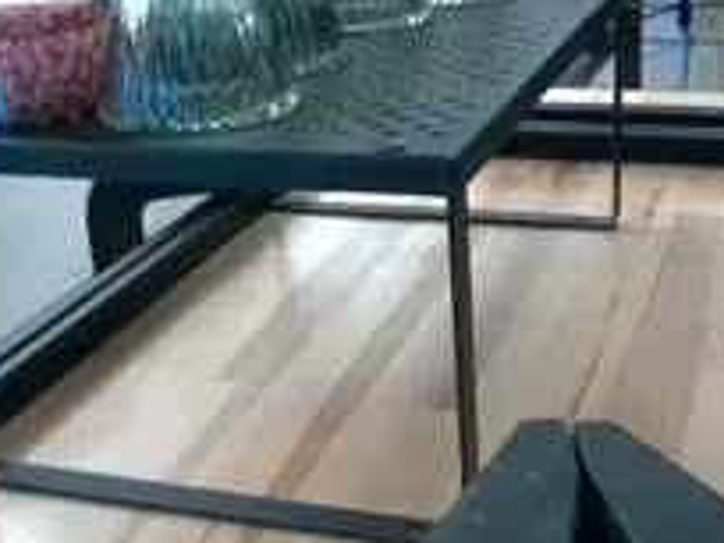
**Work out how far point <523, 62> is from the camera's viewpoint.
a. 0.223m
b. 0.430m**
b

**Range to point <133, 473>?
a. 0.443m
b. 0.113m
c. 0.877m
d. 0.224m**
a

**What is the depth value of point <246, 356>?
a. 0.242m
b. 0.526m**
b

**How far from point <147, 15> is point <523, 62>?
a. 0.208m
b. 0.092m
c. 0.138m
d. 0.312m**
c

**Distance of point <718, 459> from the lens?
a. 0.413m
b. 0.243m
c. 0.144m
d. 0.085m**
a

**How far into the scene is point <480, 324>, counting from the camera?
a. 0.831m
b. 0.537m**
b

